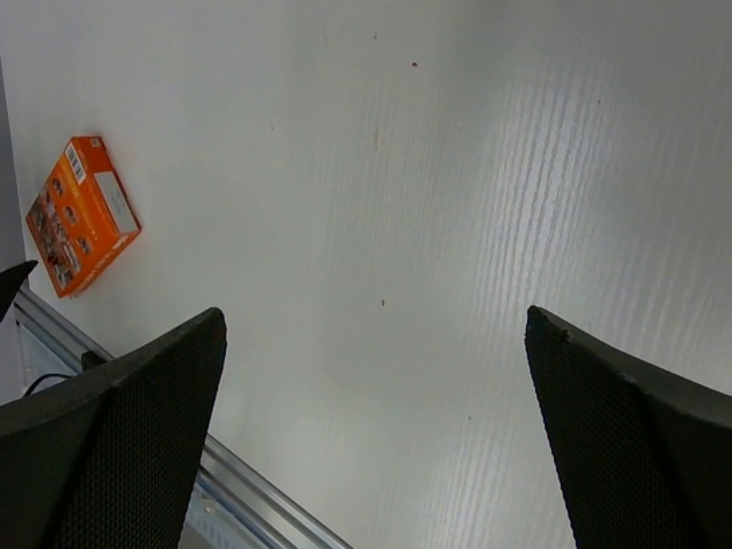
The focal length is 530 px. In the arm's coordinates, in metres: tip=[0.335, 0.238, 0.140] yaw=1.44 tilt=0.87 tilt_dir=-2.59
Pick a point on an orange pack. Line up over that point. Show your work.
Orange pack: pixel (82, 221)
Spot straight below the gripper: (536, 239)
Offset right in the picture ≈ -0.418 m
Offset up in the picture ≈ -0.031 m, ignoring height (the point only appears above the landing spot because of the viewpoint)
Picture right, in the arm's axes = (cos(yaw), sin(yaw)) = (cos(1.44), sin(1.44)) = (0.130, 0.991)
Picture up, in the arm's axes = (-sin(yaw), cos(yaw)) = (-0.991, 0.130)
Move = offset right * picture right + offset up * picture up = -0.418 * (0.130, 0.991) + (-0.031) * (-0.991, 0.130) = (-0.024, -0.418) m
New position = tip + move = (0.335, 0.238) + (-0.024, -0.418) = (0.311, -0.180) m
Length of the move = sqrt((-0.024)^2 + (-0.418)^2) = 0.419 m
Lined up before the move (within 0.02 m)? 0.419 >= 0.02, so no
